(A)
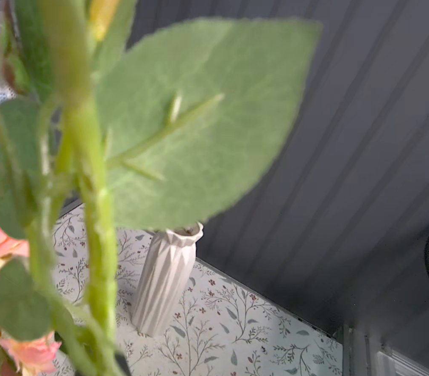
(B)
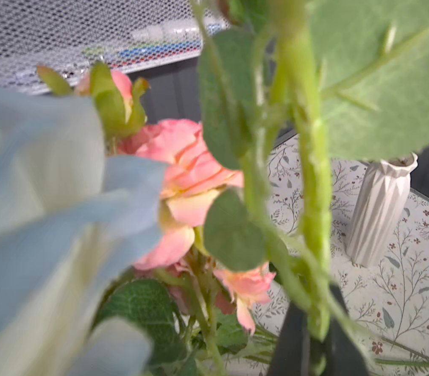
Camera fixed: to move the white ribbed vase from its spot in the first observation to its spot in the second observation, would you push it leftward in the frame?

no

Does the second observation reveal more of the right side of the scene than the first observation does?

no

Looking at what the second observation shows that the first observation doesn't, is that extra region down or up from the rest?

down

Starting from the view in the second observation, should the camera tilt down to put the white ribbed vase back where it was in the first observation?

no

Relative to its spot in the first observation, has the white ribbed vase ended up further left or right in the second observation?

right

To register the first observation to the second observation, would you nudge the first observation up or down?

up

